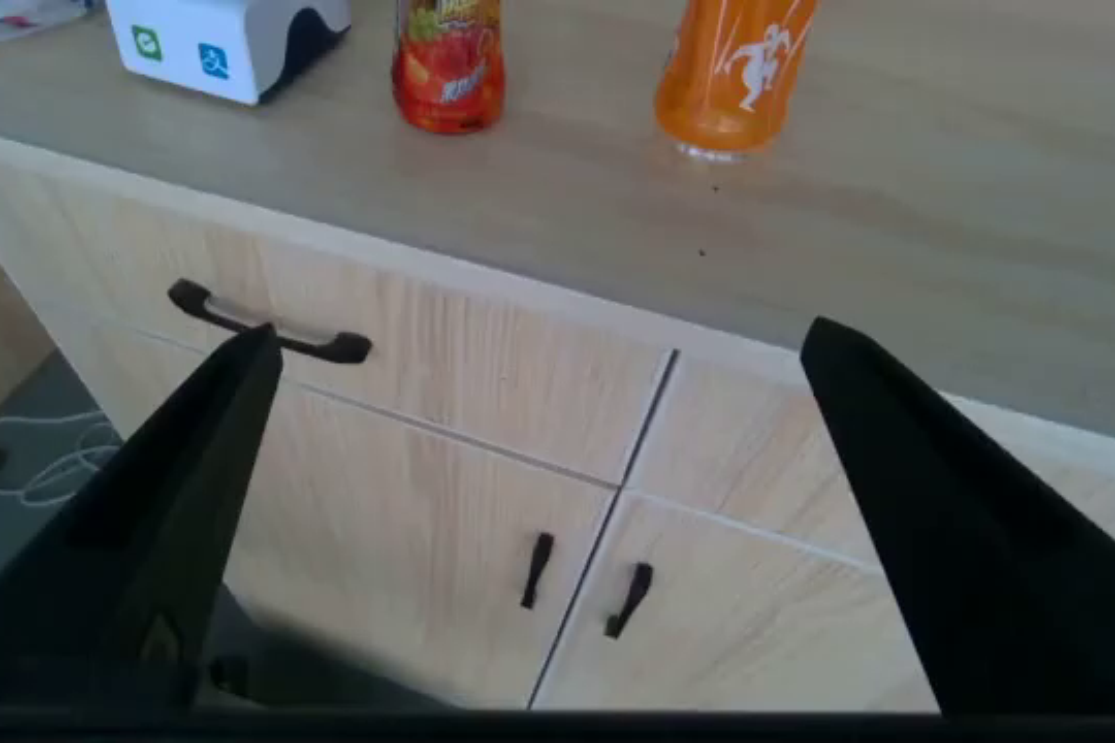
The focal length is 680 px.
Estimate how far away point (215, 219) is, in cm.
34.8
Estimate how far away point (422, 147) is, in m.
0.359
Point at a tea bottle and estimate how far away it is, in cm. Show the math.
Pixel: (451, 58)
Endpoints: (393, 67), (504, 67)
Apparent size = 504 - 393 = 111 px
True size ≈ 5.8 cm
Distance = focal length · true size / apparent size = 680 · 5.8 / 111 = 35.5 cm
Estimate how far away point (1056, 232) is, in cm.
34.2
